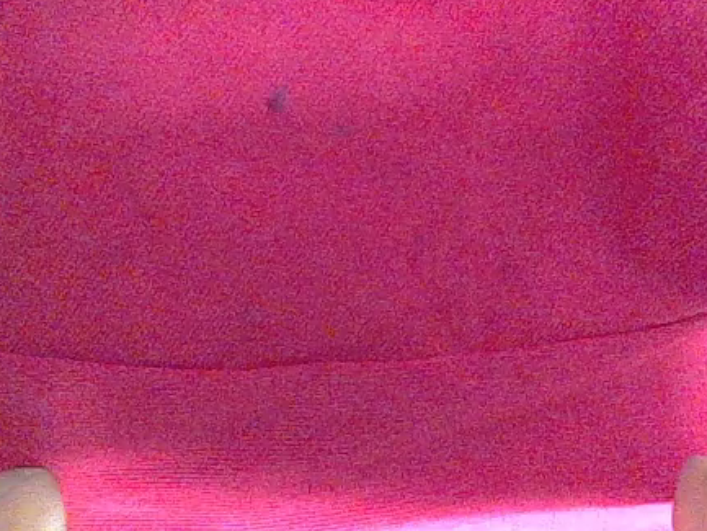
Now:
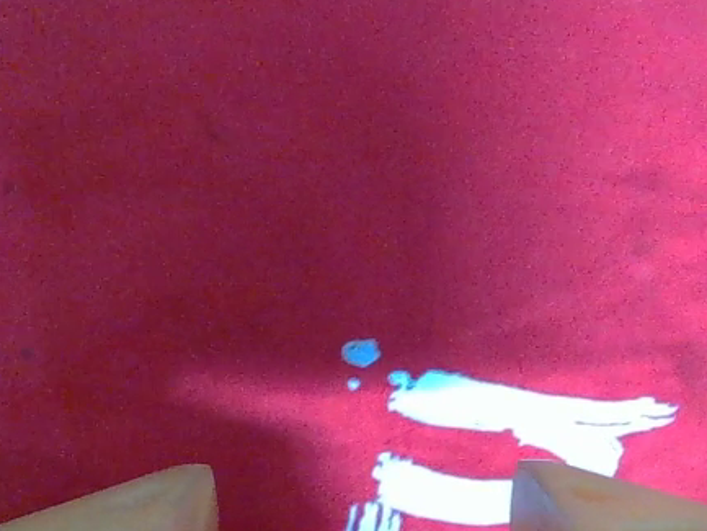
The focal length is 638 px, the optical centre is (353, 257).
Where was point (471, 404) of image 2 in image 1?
out of view
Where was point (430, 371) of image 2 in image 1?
out of view
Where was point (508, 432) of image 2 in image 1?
out of view
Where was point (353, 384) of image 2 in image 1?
out of view
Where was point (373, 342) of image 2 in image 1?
out of view
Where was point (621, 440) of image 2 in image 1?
out of view
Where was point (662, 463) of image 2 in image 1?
out of view
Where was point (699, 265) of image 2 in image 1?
out of view
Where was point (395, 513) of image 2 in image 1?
out of view
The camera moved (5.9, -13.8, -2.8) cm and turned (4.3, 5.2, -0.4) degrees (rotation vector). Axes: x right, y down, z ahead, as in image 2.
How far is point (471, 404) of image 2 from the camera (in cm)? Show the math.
Match in image 1: out of view, so can't triangulate
Depth ≈ 11.3 cm
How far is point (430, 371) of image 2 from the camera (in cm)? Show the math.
Match in image 1: out of view, so can't triangulate
Depth ≈ 10.9 cm
